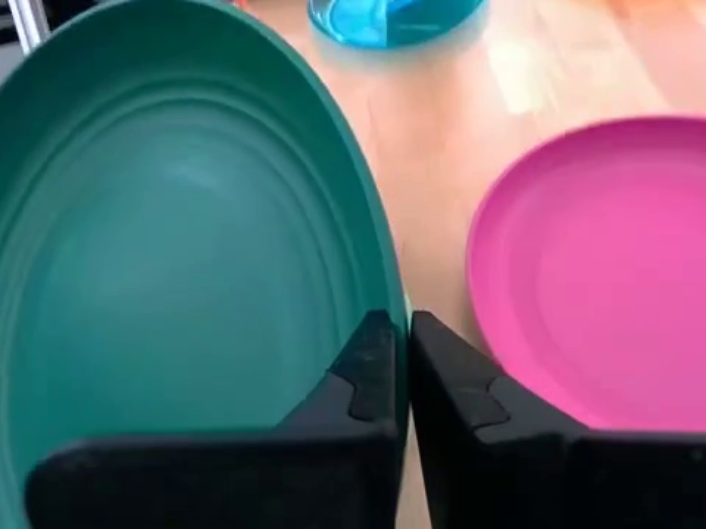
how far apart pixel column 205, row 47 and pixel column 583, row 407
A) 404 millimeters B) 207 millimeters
B) 207 millimeters
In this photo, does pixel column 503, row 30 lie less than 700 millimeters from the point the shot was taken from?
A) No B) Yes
B) Yes
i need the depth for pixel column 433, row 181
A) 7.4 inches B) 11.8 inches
B) 11.8 inches
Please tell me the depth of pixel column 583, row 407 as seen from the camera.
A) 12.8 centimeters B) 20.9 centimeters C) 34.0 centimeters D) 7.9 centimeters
B) 20.9 centimeters
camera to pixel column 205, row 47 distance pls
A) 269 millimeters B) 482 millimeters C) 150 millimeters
C) 150 millimeters
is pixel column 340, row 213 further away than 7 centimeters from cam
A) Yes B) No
A) Yes
